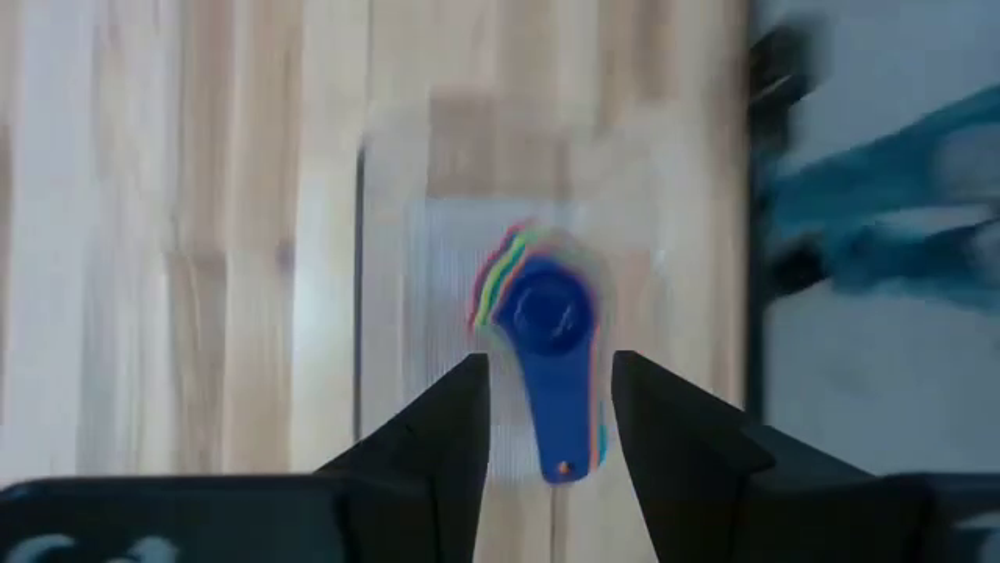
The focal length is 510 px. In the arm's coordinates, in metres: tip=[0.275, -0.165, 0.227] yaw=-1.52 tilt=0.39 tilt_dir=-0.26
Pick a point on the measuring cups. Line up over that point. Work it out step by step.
Measuring cups: pixel (538, 305)
Spot straight below the gripper: (483, 327)
Gap right in the image ≈ 0.031 m
Gap up in the image ≈ 0.012 m
Image right, in the arm's axes = (cos(yaw), sin(yaw)) = (cos(-1.52), sin(-1.52)) = (0.051, -0.999)
Image up, in the arm's axes = (-sin(yaw), cos(yaw)) = (0.999, 0.051)
Move = gap right × image right + gap up × image up = 0.031 × (0.051, -0.999) + 0.012 × (0.999, 0.051) = (0.014, -0.030) m
New position = tip + move = (0.275, -0.165) + (0.014, -0.030) = (0.289, -0.195) m
Distance to move = √(0.014² + (-0.030)²) = 0.033 m
Lined up before moving (within 0.02 m)? 0.033 ≥ 0.02, so no
